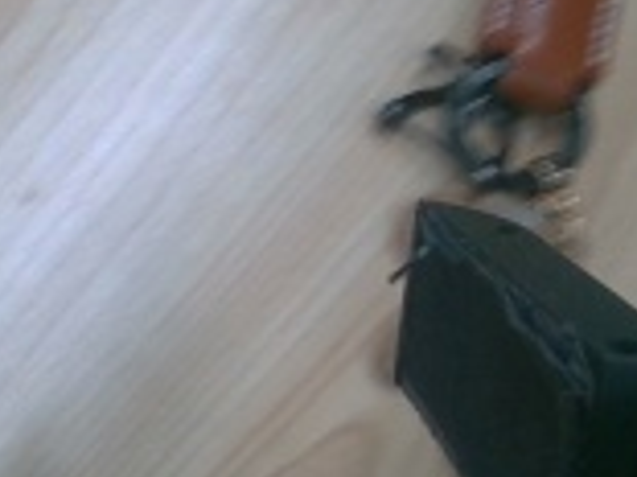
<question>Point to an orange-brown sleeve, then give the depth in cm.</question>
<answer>[548, 18], 19.7 cm</answer>
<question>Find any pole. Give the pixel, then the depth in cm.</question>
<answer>I don't see any pole in this image.</answer>
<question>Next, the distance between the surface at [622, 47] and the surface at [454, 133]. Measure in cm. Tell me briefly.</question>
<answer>Around 4.6 cm, point to point.</answer>
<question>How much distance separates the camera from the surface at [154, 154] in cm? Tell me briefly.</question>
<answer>Roughly 17.5 cm from the viewpoint.</answer>
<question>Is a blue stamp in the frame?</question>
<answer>no</answer>
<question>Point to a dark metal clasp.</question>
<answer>[478, 129]</answer>
